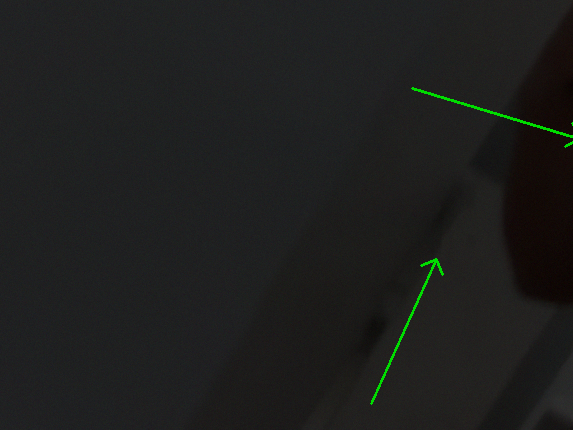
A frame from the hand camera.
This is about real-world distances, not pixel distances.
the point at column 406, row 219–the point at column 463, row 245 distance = 0.07 m
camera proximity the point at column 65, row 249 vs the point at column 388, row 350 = The point at column 65, row 249
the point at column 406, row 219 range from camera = 1.31 m
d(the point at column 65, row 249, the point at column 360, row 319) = 0.70 m
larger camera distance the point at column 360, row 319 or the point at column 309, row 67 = The point at column 360, row 319
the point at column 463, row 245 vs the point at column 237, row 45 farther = The point at column 463, row 245
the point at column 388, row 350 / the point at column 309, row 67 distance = 0.72 m
